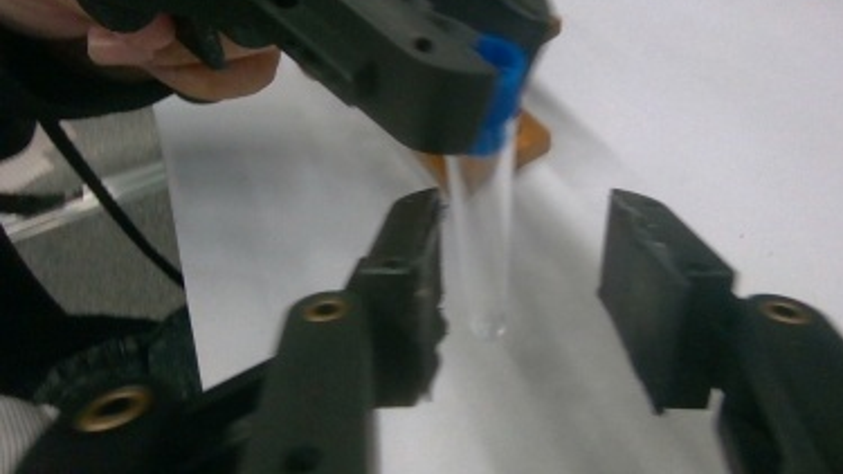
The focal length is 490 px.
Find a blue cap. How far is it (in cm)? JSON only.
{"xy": [497, 50], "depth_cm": 8.9}
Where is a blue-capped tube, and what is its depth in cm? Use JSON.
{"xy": [477, 169], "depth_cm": 10.2}
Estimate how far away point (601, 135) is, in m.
0.295
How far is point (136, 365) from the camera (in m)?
0.293
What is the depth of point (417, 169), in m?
0.286
